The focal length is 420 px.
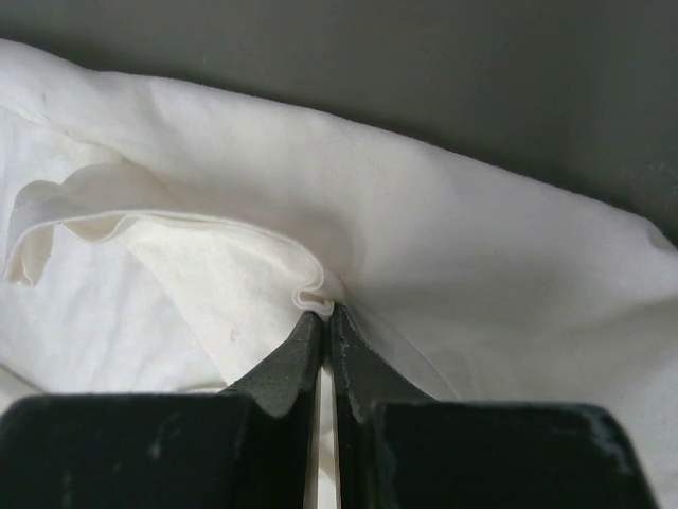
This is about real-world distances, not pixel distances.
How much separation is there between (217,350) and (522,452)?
159mm

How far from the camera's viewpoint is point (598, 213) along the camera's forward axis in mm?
102

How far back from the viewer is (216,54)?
0.476 feet

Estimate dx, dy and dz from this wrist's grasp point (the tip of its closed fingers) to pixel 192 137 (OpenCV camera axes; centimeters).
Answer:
(-5.1, -6.6, 0.6)

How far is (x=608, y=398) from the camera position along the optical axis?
11.3cm

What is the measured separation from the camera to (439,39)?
0.359 ft

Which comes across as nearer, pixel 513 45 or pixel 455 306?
pixel 513 45

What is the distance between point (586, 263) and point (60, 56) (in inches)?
8.99

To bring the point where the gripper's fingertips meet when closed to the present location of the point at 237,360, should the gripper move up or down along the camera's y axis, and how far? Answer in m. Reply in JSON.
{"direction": "down", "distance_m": 0.022}

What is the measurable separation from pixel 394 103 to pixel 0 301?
316 millimetres

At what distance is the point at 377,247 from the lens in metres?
0.137

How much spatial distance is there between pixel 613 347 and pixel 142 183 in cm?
17.1

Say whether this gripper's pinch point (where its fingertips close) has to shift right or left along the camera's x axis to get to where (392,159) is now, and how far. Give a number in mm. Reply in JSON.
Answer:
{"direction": "right", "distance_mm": 20}

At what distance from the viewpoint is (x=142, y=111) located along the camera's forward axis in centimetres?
15.8

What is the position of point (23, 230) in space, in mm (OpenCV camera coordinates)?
(-117, -10, 153)

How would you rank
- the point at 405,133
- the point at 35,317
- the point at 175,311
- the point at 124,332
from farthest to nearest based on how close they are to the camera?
the point at 35,317, the point at 124,332, the point at 175,311, the point at 405,133

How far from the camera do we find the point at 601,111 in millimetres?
97

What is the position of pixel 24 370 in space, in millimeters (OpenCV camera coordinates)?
(-232, 83, 304)

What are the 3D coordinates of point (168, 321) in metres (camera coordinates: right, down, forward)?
(-0.082, 0.031, 0.199)

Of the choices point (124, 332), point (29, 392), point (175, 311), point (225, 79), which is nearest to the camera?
point (225, 79)

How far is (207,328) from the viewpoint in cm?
17.4

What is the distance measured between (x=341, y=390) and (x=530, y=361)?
0.234 feet

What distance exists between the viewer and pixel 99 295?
0.225 m

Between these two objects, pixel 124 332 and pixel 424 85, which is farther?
pixel 124 332

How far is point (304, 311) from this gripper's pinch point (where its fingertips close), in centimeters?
1.1
